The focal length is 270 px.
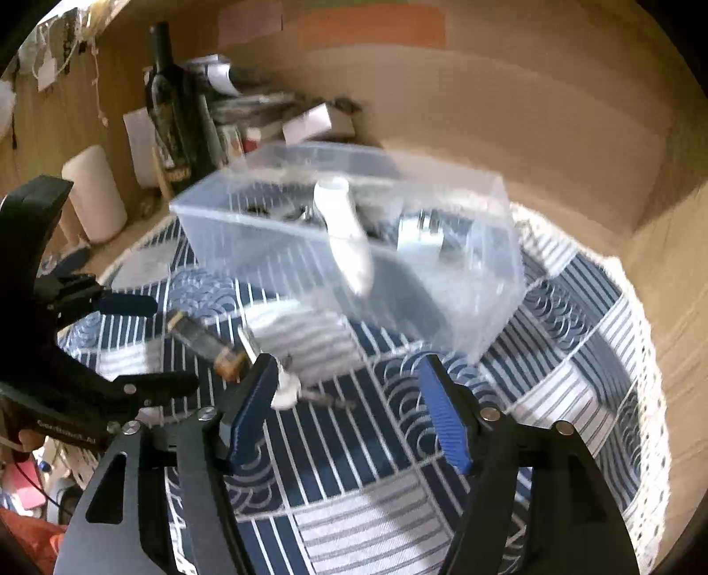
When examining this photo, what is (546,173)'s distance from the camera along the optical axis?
0.816ft

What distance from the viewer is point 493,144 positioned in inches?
10.44

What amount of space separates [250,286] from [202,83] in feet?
0.966

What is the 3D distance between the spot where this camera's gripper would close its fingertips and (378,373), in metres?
0.044

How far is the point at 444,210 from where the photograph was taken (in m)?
0.290

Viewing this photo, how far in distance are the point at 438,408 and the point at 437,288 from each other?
0.068 metres

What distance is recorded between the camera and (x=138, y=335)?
0.181m

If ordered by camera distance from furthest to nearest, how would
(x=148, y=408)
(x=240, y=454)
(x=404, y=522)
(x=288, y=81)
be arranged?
(x=288, y=81)
(x=148, y=408)
(x=404, y=522)
(x=240, y=454)

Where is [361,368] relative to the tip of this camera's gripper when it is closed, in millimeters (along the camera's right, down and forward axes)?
(8, 12, 40)

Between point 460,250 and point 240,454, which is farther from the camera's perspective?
point 460,250

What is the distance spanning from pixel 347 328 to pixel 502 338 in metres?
0.117

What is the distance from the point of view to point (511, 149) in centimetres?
25.6

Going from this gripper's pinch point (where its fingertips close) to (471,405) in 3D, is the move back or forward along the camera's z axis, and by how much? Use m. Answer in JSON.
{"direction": "back", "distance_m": 0.051}

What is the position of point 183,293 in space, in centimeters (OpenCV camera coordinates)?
(-14.7, 0.1, 21.2)

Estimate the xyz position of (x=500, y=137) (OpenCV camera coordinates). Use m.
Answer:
(0.185, -0.189, 0.254)

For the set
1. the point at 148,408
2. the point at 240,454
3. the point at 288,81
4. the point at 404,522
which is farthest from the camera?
the point at 288,81

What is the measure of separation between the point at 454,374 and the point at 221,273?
0.664ft

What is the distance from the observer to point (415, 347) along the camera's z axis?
17.8cm

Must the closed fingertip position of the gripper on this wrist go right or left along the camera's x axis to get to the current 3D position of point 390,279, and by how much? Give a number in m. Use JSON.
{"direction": "right", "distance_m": 0.022}

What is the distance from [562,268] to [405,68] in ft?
0.976

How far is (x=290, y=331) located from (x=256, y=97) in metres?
0.294

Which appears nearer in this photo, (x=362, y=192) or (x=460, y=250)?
(x=460, y=250)

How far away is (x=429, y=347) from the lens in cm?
17.8

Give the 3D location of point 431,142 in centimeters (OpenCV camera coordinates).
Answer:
(10.9, -19.6, 30.5)

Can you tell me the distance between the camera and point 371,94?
29.1cm

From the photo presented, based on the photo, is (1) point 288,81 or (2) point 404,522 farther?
(1) point 288,81

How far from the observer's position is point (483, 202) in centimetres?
23.8
